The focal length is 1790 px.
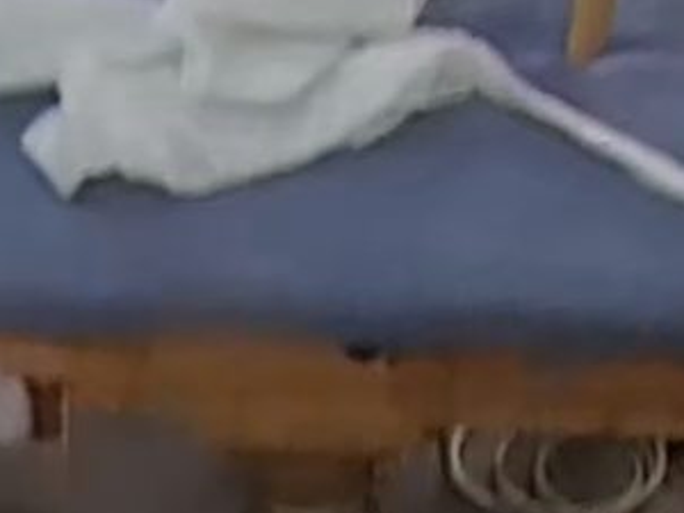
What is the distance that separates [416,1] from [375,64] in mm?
99

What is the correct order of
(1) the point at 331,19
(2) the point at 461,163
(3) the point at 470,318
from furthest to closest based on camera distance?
(1) the point at 331,19 → (2) the point at 461,163 → (3) the point at 470,318

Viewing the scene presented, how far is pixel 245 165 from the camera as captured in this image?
1.360m

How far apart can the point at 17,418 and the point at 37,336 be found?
2.69 inches

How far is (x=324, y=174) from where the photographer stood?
1.376m

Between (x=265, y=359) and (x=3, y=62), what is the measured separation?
12.74 inches

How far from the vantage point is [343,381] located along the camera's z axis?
1285mm

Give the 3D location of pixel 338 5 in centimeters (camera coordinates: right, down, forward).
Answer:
(-0.3, -21.4, 153.7)

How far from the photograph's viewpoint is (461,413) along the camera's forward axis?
1.279 metres

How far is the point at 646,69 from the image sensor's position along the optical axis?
1.541m

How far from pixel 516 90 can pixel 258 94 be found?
0.676 feet

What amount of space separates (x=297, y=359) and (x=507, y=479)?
1022mm

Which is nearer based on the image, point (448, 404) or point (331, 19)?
point (448, 404)

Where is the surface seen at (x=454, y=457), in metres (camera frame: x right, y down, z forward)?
(0.139, 0.249, 2.246)

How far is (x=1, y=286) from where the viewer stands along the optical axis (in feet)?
4.138

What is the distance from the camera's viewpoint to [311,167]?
4.533 feet

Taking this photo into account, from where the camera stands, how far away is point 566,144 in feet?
4.564

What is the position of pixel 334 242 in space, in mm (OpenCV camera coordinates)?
(-6, -10, 1315)

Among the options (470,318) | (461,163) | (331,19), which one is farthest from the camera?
(331,19)

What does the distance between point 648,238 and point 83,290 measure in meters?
0.411

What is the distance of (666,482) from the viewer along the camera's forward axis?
7.524 ft

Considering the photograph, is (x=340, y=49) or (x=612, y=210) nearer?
(x=612, y=210)

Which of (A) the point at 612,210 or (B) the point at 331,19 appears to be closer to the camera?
(A) the point at 612,210
